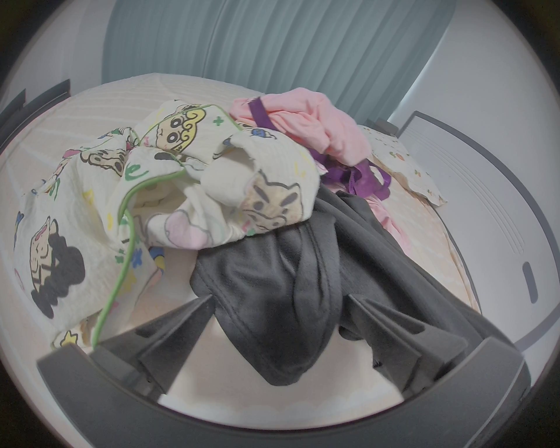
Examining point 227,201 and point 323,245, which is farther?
point 323,245

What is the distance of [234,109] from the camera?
5.48 inches

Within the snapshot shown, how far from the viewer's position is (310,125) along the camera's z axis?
132 millimetres

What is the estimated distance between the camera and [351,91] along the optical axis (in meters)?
0.97

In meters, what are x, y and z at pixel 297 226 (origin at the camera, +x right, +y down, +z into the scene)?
(0.013, 0.002, 0.113)

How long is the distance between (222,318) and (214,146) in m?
0.12

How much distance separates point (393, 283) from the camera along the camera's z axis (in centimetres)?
9.0

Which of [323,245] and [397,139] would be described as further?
[397,139]

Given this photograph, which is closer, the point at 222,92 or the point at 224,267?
the point at 224,267

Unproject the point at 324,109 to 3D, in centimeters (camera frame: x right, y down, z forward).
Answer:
(5.2, -13.1, 14.4)

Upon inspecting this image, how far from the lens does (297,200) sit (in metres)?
0.09

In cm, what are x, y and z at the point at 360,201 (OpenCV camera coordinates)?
(9.3, -2.6, 16.1)

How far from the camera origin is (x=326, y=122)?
14.4 cm

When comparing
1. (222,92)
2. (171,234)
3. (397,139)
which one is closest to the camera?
(171,234)

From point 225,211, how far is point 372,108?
169.7 centimetres

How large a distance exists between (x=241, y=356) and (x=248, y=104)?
0.731 ft

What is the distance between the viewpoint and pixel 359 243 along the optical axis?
10.3 centimetres

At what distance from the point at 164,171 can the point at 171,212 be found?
0.02 metres

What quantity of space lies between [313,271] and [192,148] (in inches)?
4.69

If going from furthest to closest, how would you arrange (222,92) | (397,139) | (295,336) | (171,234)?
(397,139) > (222,92) > (295,336) > (171,234)

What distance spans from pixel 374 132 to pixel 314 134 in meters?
0.98

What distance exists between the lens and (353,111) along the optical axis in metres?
1.12

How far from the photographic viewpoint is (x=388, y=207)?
0.31m
